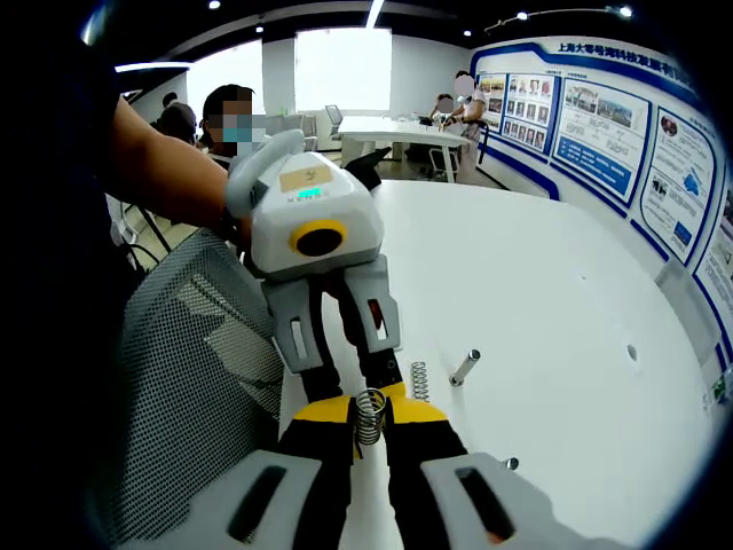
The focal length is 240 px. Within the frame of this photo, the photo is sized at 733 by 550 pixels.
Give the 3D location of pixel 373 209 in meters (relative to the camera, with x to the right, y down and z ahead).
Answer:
(0.001, -0.036, 0.114)

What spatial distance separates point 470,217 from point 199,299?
0.57 meters

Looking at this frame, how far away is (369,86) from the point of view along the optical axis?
3.23 m

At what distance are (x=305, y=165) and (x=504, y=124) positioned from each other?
13.020ft

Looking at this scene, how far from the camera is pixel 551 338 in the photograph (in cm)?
27.9

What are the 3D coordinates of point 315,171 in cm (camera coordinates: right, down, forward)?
(-2.7, -5.4, 10.6)

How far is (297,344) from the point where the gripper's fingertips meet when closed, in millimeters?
57

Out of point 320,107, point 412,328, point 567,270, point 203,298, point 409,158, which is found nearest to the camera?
point 203,298

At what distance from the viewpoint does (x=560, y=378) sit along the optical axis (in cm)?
23.0

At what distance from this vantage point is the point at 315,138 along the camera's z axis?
2558mm

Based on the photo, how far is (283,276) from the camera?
0.14 meters

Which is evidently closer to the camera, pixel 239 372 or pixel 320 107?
pixel 239 372

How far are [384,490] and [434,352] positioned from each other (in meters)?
0.17

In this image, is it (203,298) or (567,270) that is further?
(567,270)

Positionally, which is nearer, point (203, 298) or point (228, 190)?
point (228, 190)

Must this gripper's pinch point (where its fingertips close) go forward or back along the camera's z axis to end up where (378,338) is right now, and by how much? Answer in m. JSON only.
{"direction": "forward", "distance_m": 0.020}

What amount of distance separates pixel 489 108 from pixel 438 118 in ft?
4.43

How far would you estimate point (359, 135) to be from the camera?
5.796 ft

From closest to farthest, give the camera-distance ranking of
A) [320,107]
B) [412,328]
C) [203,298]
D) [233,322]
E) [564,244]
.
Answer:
[203,298] < [233,322] < [412,328] < [564,244] < [320,107]

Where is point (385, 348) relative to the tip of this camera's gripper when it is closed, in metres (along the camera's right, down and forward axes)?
(0.005, -0.022, 0.019)

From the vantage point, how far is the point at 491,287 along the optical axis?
359 mm

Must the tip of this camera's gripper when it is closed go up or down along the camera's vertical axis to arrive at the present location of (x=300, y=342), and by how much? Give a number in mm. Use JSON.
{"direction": "up", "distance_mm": 26}

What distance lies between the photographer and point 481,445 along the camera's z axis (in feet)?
0.61

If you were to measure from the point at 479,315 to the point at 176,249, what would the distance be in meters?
0.38

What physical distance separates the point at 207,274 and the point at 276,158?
0.17m

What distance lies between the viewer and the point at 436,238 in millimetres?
455

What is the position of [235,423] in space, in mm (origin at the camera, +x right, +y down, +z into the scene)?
(-136, 140, 184)
